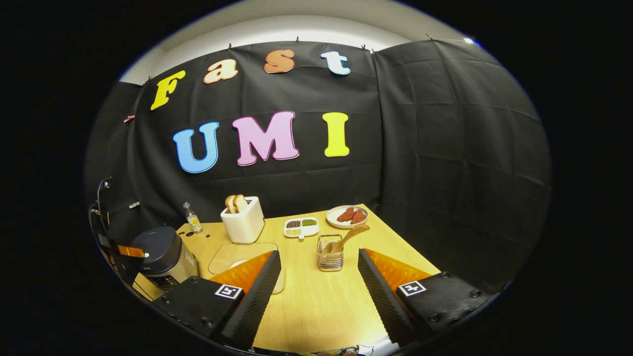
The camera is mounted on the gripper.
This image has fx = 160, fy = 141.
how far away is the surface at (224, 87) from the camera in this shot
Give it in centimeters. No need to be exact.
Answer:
About 67 centimeters
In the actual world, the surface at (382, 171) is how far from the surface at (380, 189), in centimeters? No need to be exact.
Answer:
About 16 centimeters
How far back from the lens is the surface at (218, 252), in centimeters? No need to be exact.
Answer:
About 49 centimeters
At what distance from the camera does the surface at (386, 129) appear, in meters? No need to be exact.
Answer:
About 1.03 meters
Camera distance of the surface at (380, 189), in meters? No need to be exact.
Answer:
About 1.14 meters
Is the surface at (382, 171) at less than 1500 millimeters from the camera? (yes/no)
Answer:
Yes
